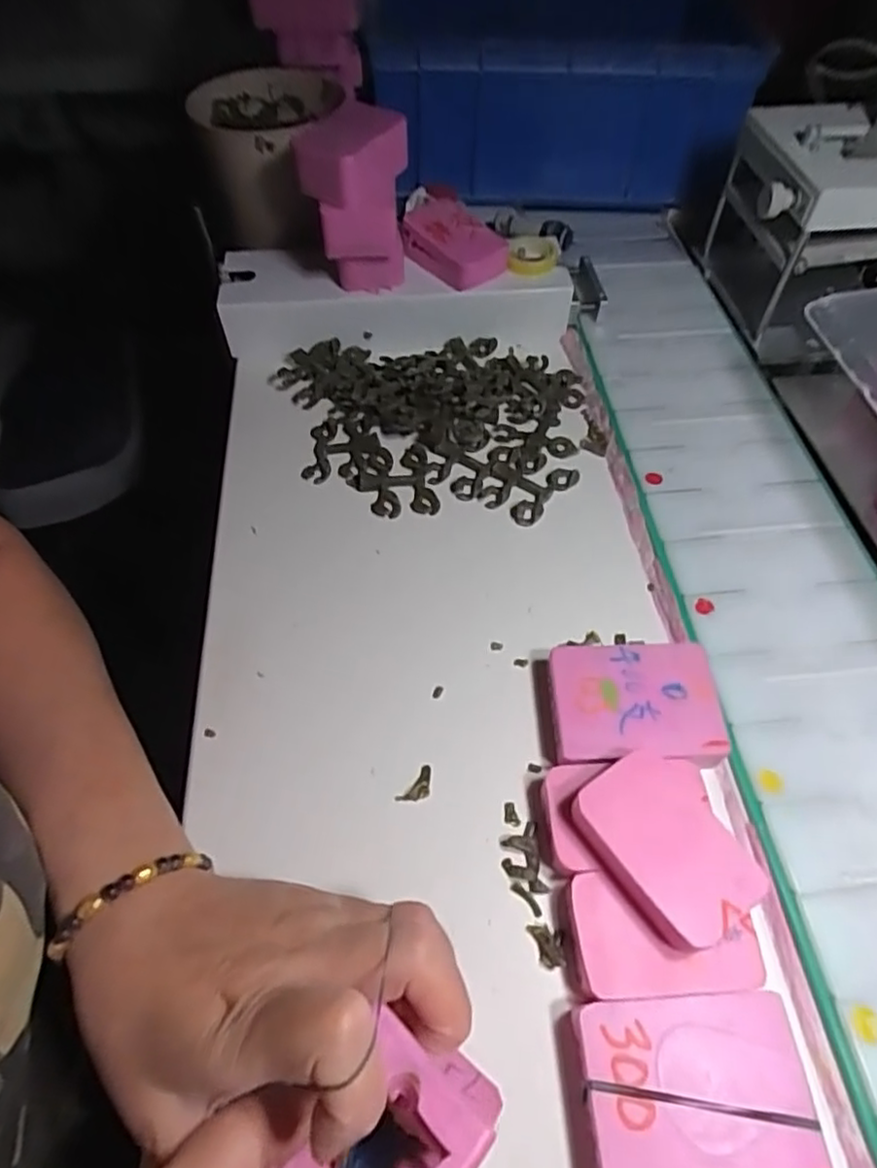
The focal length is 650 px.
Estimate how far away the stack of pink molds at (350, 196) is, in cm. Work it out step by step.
Endpoints: (350, 99), (350, 291)
True span ~ 13.2 cm
Span in the image = 291 - 99 = 192 px
Depth = focal length * true span / span in the image = 650 * 13.2 / 192 = 44.7 cm
